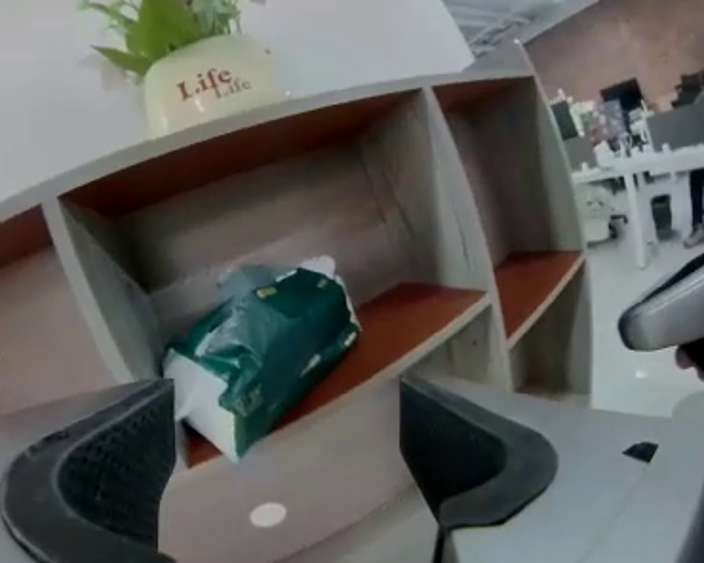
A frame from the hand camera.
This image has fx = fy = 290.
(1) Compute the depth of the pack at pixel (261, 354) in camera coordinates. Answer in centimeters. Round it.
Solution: 17 centimeters
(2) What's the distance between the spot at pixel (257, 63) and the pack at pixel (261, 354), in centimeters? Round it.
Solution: 21 centimeters
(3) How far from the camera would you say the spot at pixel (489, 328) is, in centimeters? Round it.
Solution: 31 centimeters
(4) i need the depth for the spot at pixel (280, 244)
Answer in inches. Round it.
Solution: 12 inches
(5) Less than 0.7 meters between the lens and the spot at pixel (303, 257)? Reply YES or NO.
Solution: YES
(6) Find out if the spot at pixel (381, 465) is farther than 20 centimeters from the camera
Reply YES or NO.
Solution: YES
